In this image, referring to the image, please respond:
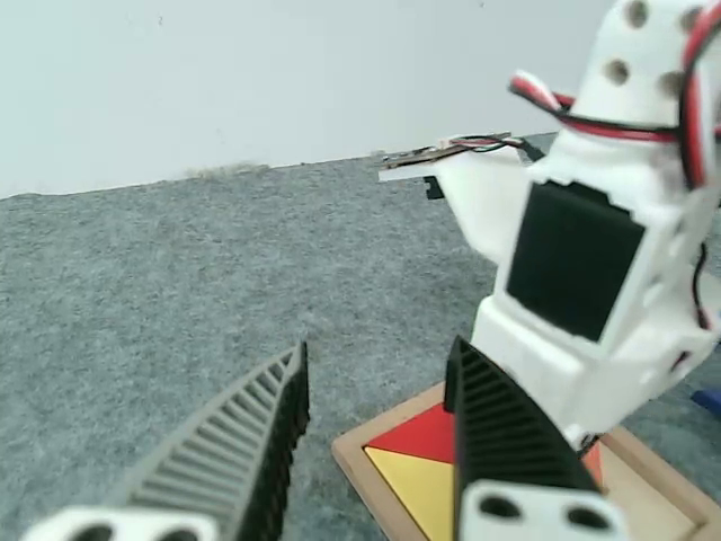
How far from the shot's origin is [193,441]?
0.092m

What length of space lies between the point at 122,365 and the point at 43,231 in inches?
6.18

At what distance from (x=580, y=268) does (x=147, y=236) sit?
30.7cm

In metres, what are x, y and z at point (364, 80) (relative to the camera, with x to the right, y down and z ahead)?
(0.005, -0.157, 0.421)

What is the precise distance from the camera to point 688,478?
22.1 centimetres

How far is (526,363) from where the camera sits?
14.2 centimetres

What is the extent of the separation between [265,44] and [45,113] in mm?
166

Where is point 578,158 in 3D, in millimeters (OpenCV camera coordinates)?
(54, -28, 125)

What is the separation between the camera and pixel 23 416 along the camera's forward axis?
23.8 centimetres

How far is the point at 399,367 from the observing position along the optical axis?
0.265m

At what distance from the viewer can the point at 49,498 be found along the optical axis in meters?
0.208

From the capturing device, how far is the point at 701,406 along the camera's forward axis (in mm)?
250

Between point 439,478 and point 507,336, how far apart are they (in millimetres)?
96

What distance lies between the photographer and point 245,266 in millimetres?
329

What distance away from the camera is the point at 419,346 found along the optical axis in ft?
0.908

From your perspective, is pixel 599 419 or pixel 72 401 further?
pixel 72 401

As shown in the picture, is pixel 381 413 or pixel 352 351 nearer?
pixel 381 413

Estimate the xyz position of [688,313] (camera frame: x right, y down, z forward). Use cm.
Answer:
(9.2, 1.2, 14.3)

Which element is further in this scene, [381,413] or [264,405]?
[381,413]

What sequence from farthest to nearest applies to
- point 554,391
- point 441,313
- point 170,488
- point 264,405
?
point 441,313 → point 554,391 → point 264,405 → point 170,488

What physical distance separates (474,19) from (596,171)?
35.2 cm

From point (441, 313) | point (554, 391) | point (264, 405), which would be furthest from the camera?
point (441, 313)

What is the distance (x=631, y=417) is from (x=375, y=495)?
13.1 cm
